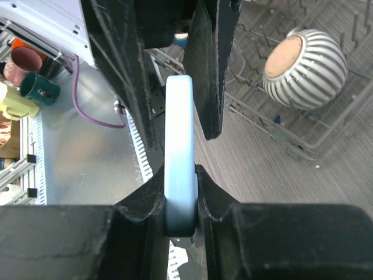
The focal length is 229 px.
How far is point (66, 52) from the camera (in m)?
0.760
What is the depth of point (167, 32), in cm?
16.0
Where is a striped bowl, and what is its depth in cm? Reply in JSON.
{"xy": [304, 65], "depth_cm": 27.1}
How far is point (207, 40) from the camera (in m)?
0.129
